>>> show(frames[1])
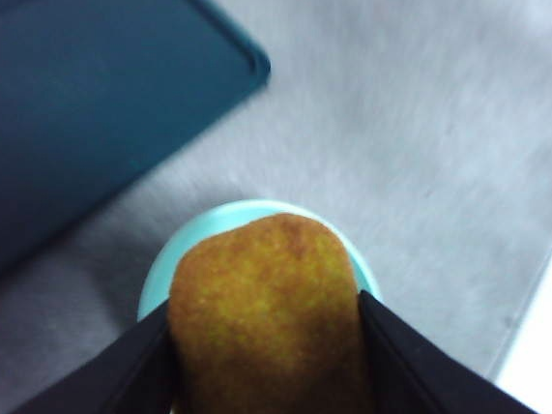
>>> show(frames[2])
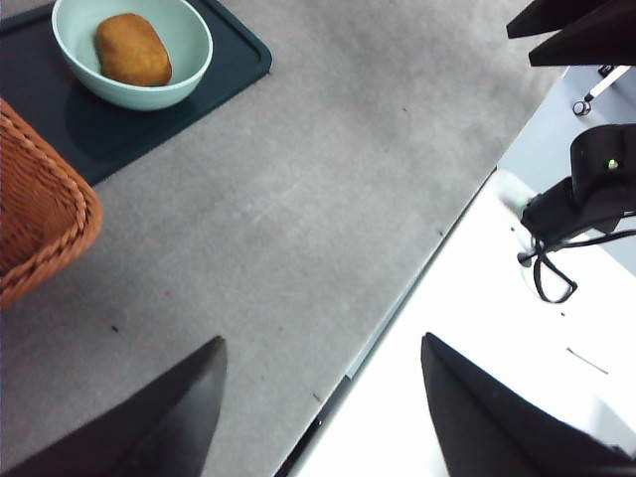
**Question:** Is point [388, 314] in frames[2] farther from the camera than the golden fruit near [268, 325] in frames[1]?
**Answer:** yep

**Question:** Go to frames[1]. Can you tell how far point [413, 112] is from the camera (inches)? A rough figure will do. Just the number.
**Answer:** 15

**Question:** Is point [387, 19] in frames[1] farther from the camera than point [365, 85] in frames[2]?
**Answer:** nope

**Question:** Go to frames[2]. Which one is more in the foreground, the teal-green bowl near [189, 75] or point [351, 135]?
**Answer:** teal-green bowl near [189, 75]

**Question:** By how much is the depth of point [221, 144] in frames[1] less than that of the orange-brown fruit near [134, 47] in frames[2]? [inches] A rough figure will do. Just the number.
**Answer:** 3

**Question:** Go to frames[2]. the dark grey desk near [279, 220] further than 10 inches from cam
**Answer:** yep

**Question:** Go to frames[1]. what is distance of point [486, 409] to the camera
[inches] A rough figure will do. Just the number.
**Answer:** 3

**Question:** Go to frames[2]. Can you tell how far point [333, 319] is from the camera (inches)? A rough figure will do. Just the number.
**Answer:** 15

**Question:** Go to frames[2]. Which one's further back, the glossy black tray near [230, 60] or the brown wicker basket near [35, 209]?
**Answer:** glossy black tray

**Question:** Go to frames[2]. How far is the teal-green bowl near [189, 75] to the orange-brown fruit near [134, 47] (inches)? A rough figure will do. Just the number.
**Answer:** 2

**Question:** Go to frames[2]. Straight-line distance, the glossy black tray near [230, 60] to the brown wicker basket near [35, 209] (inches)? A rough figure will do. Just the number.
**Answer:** 10

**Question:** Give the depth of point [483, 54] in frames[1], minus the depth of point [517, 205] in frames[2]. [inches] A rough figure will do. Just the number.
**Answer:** -4

